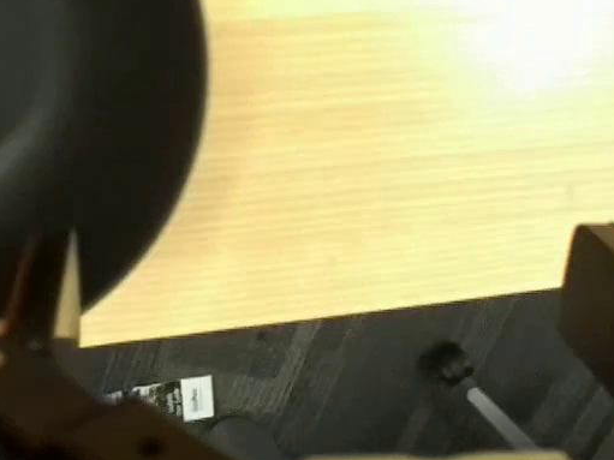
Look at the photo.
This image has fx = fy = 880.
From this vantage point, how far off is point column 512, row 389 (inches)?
about 59.3 in

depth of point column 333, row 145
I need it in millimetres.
about 316 mm

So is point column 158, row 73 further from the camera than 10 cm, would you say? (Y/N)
Y

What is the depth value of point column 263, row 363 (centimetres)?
about 134.7 cm

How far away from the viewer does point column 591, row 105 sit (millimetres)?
about 338 mm

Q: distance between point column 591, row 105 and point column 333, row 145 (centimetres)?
about 9.7 cm

